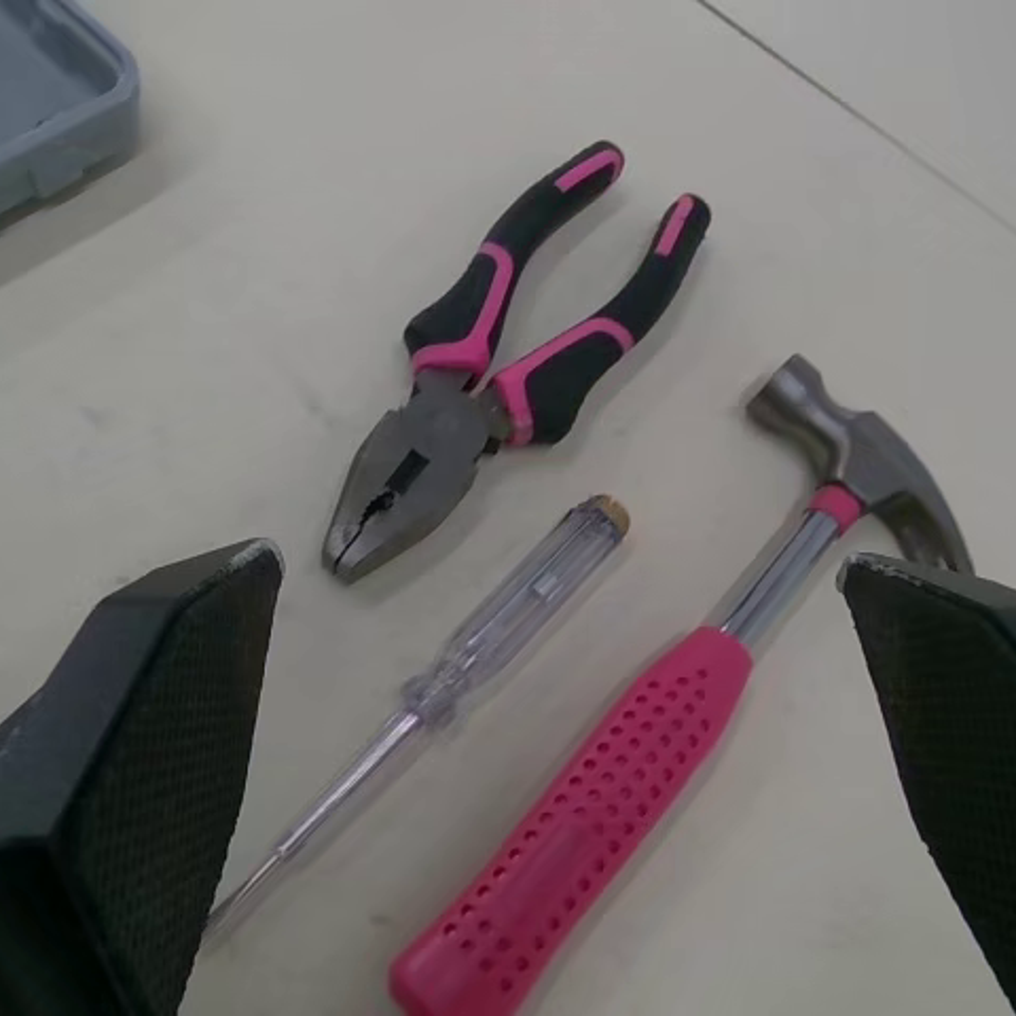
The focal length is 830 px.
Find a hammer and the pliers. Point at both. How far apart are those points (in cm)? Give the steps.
Hammer: at (475, 964), depth ≈ 15.4 cm
Pliers: at (413, 466), depth ≈ 19.3 cm
Gap in the image plane ≈ 9.6 cm
Depth gap = 19.3 − 15.4 = 3.9 cm
Distance = √(gap in the image plane² + depth gap²) = √(9.6² + 3.9²) = 10.4 cm
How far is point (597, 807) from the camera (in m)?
0.169
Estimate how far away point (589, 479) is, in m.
0.218
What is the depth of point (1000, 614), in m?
0.072
